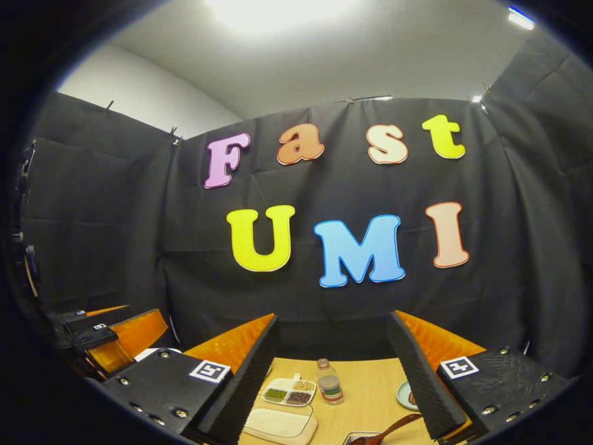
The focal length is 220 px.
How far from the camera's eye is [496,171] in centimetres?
64.1

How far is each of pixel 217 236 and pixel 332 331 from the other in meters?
0.686

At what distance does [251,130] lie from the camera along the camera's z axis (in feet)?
3.497

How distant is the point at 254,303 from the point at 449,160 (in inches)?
44.56

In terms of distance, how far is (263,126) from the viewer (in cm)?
105.4

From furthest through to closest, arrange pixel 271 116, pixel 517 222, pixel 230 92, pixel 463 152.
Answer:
pixel 230 92, pixel 271 116, pixel 463 152, pixel 517 222

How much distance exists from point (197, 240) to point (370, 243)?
80.2 centimetres

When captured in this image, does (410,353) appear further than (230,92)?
No

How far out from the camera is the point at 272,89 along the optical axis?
2.065 meters

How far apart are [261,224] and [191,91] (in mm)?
2220

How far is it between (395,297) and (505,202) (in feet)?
2.264

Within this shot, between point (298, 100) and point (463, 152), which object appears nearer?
point (463, 152)

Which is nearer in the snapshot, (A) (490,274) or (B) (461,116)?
(A) (490,274)

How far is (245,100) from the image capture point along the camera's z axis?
87.57 inches

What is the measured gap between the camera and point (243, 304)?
2.877 ft

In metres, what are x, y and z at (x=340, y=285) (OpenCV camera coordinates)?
(0.163, 0.273, 0.780)

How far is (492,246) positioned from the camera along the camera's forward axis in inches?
23.93

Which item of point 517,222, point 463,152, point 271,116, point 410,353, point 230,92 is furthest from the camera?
point 230,92

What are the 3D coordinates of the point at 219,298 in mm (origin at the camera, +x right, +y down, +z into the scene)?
(-375, 395, 916)

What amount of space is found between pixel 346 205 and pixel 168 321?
118.8 cm

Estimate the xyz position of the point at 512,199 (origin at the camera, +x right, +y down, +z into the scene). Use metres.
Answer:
(0.930, -0.121, 0.581)

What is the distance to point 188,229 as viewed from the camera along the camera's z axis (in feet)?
3.346

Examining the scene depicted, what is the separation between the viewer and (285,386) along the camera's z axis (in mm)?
510
